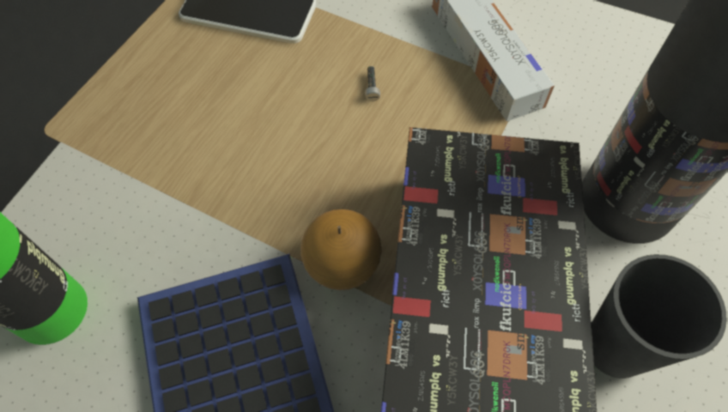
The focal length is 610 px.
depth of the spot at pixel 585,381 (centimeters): 39.7
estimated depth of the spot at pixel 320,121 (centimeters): 60.5
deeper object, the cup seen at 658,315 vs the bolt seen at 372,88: bolt
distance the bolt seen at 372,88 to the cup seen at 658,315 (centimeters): 32.6
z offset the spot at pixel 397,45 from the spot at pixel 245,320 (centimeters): 16.4
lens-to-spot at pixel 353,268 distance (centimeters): 47.4
